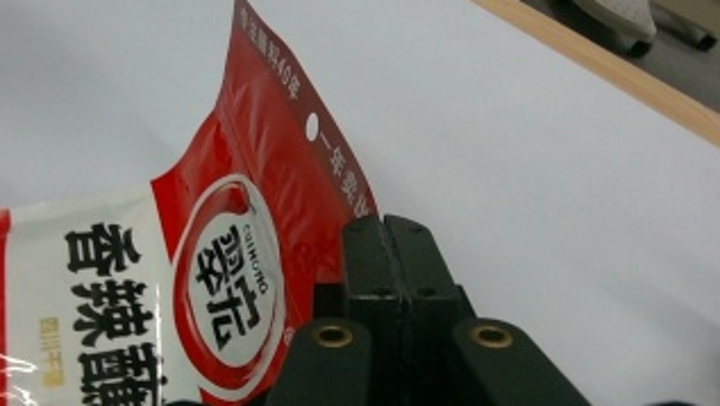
- From the camera's point of view, which is nearer: pixel (x=39, y=180) or pixel (x=707, y=134)? Tell me briefly.
- Pixel (x=39, y=180) is in front.
- Which one is farther, camera-wise: pixel (x=353, y=225) or pixel (x=455, y=348)? Tell me briefly.
- Pixel (x=353, y=225) lies farther out.
- Can you tell if pixel (x=430, y=171) is closer to the camera than pixel (x=714, y=62)? Return a boolean.
- True
- What's the as-the-crow-flies distance from pixel (x=430, y=171) to pixel (x=455, y=348)? Tell me briefly.
- That's roughly 216 mm.
- From the camera, how far is pixel (x=496, y=255)? Tell me briefly.
- The camera is 252 mm from pixel (x=496, y=255).
